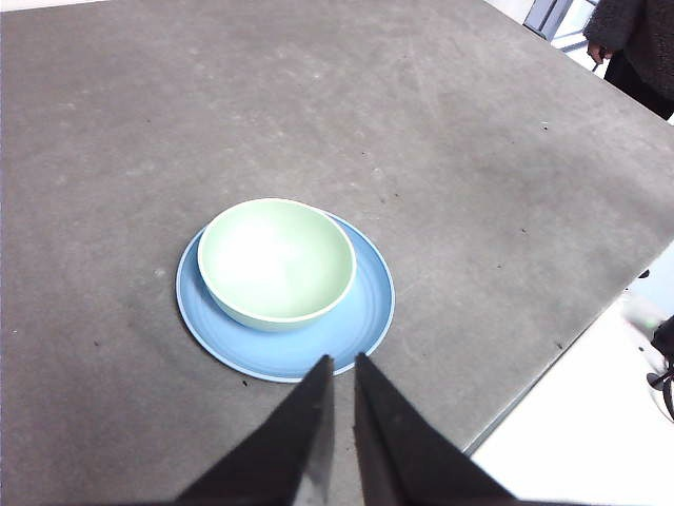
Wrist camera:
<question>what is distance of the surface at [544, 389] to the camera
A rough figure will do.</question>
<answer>0.46 m.</answer>
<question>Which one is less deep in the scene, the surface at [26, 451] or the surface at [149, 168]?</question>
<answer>The surface at [26, 451].</answer>
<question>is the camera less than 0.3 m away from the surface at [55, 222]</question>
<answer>No.</answer>
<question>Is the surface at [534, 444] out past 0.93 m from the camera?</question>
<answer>No.</answer>
